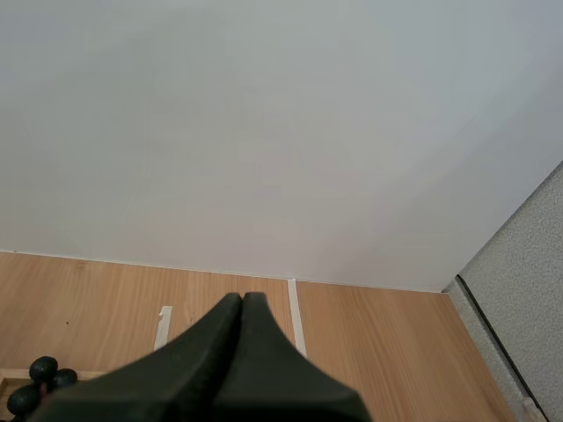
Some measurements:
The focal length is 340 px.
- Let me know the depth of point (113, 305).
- 15.8 inches
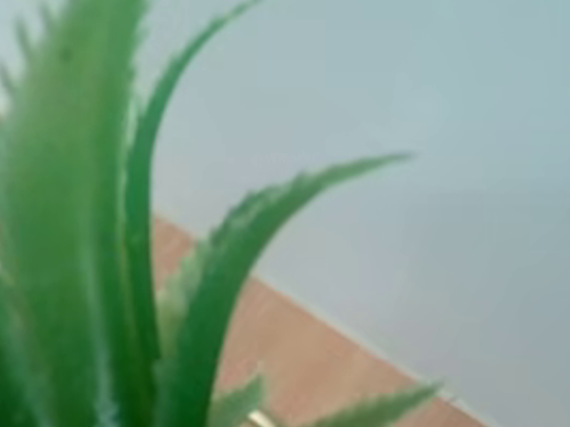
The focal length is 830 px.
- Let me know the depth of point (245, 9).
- 12.2 inches
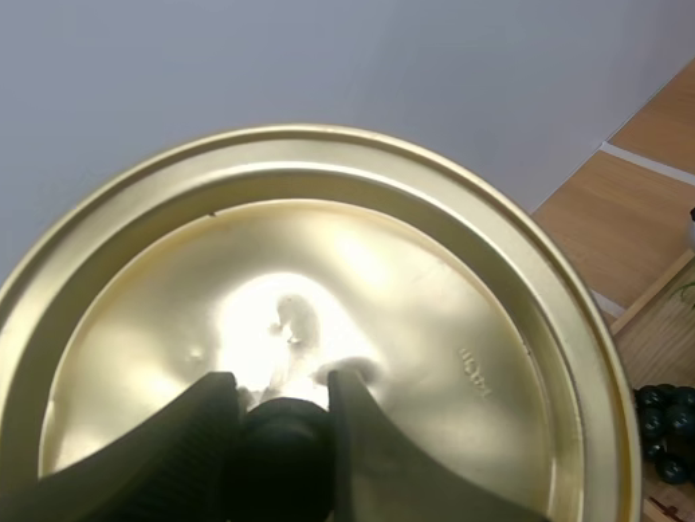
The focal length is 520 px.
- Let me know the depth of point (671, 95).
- 23.2 inches
